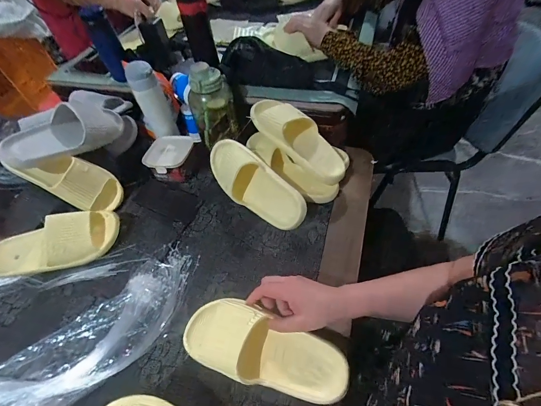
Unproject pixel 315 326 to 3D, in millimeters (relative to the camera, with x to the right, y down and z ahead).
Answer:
(65, 178, 407)

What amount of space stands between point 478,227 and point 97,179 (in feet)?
4.936

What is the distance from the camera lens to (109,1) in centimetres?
105.7

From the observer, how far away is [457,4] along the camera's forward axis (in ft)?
1.979

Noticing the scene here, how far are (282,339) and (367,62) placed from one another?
0.660 meters

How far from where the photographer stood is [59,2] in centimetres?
100.6

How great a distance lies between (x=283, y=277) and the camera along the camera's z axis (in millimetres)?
444

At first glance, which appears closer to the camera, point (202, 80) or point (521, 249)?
point (521, 249)

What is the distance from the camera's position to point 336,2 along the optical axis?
32.87 inches

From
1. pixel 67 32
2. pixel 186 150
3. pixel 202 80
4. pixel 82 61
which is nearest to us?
pixel 202 80

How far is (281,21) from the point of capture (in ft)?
3.421

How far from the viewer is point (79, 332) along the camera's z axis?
488mm

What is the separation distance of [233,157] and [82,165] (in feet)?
1.097

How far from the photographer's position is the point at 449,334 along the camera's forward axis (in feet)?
0.854

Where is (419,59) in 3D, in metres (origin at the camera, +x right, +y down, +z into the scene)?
(0.342, -0.330, 0.649)

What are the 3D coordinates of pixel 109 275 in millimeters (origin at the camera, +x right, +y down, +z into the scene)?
(-318, 143, 557)

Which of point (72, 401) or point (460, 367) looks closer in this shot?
point (460, 367)

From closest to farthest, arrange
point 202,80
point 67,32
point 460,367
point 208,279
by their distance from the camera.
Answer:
point 460,367 → point 208,279 → point 202,80 → point 67,32

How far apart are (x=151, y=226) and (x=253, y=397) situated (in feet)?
1.297

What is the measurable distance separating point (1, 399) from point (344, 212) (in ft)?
2.294

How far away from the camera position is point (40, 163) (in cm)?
59.1

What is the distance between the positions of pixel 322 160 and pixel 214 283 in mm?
343

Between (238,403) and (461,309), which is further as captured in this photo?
(238,403)
